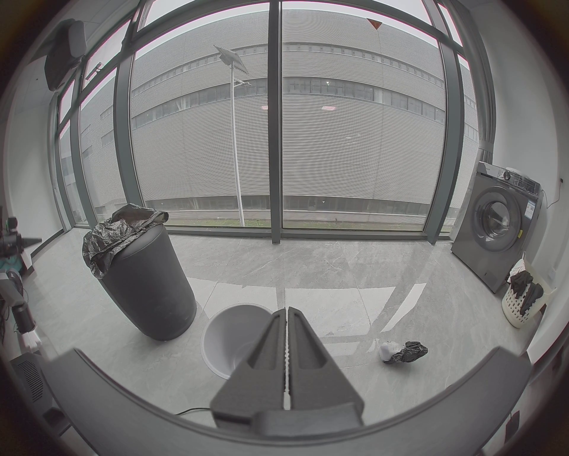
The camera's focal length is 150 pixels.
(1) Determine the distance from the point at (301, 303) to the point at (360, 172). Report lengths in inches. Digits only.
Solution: 40.7
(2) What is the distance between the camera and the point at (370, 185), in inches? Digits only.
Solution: 44.2
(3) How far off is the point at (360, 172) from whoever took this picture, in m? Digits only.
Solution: 1.082
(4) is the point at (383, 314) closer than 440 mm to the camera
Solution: No
